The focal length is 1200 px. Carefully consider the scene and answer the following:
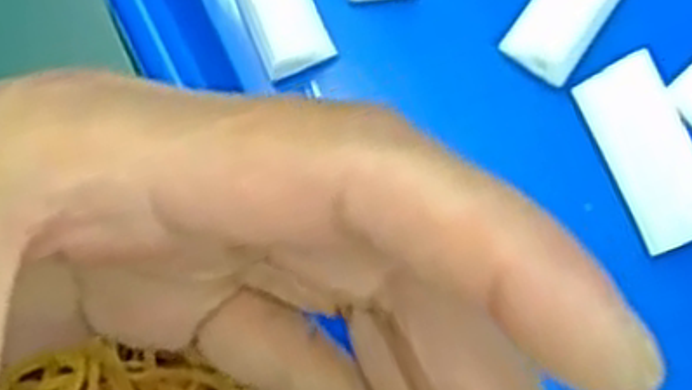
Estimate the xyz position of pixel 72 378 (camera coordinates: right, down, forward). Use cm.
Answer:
(-6.3, 4.2, 27.5)

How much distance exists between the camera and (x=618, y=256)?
0.968 ft

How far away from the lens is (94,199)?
0.150 metres

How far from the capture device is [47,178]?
5.90 inches

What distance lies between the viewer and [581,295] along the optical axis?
5.30 inches

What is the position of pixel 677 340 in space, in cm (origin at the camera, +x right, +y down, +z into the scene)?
(7.9, 3.4, 29.2)

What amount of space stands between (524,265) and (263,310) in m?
0.071

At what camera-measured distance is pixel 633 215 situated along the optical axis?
295 millimetres

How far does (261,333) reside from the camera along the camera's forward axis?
0.645 feet

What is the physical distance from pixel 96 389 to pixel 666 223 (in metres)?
0.141

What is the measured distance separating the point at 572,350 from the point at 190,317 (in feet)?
0.258

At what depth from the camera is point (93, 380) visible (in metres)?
0.276

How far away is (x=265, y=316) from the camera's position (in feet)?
0.644

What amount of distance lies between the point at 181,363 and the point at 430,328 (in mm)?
126

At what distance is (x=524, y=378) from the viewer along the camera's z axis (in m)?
0.165

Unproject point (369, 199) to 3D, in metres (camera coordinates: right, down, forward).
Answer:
(0.003, 0.000, 0.142)
